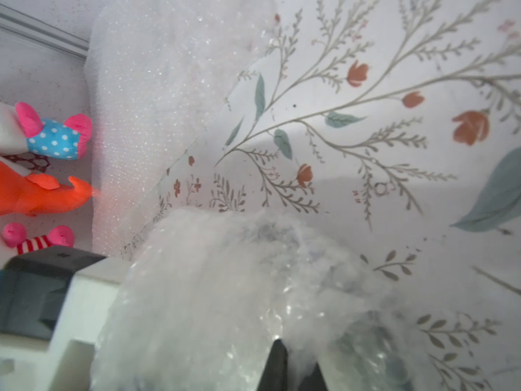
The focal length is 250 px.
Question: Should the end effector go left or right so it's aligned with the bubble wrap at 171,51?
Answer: left

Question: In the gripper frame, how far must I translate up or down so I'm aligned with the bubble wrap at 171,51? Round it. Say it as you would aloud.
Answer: up: twelve centimetres

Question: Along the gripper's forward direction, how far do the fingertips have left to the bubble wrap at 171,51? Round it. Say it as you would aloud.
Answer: twenty-five centimetres

